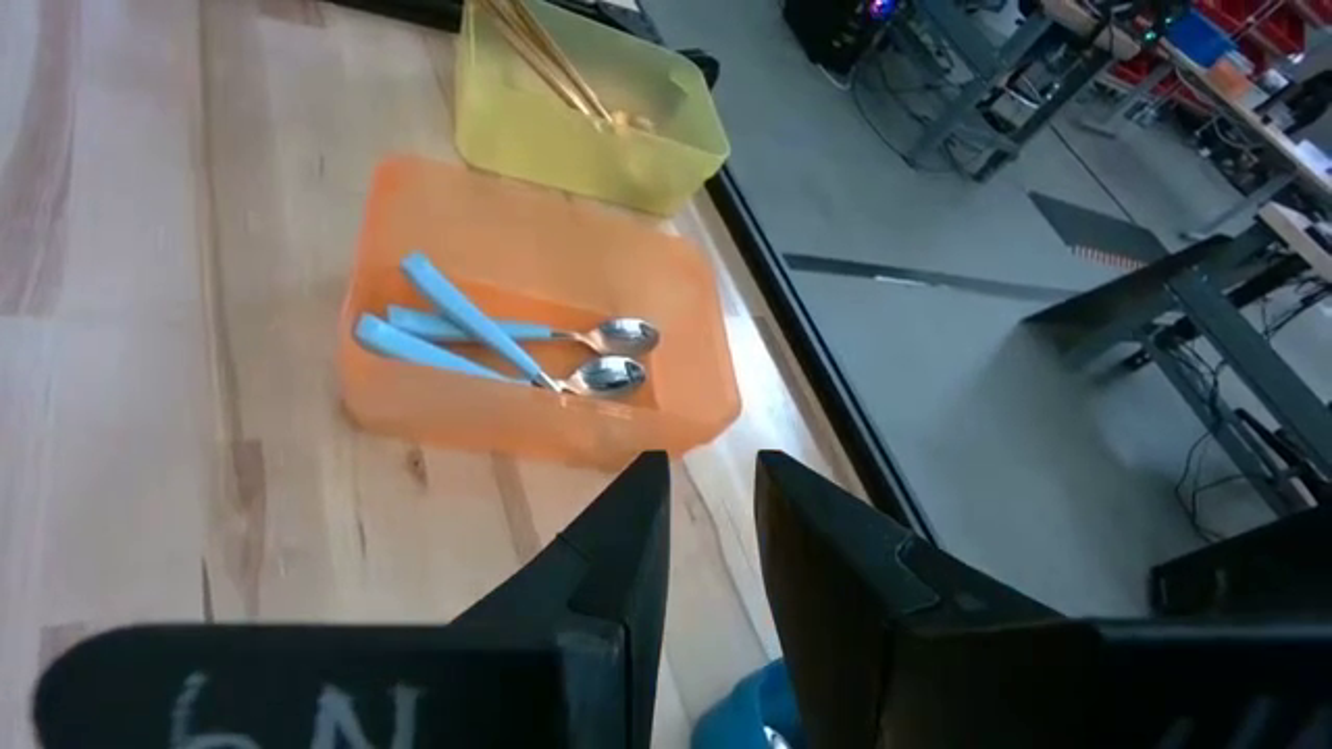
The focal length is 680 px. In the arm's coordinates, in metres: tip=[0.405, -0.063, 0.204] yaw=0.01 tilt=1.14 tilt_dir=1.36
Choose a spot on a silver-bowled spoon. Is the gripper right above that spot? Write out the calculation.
Silver-bowled spoon: at (627, 336)
Going straight down, the gripper lands: below the image
Gap right in the image ≈ 0.050 m
Gap up in the image ≈ 0.222 m
Image right, in the arm's axes = (cos(yaw), sin(yaw)) = (cos(0.01), sin(0.01)) = (1.000, 0.010)
Image up, in the arm's axes = (-sin(yaw), cos(yaw)) = (-0.010, 1.000)
Move = gap right · image right + gap up · image up = 0.050 · (1.000, 0.010) + 0.222 · (-0.010, 1.000) = (0.048, 0.223) m
Target = tip + move = (0.405, -0.063) + (0.048, 0.223) = (0.453, 0.160) m
Length of the move = √(0.048² + 0.223²) = 0.228 m
Lined up (within 0.02 m)? 0.228 ≥ 0.02, so no
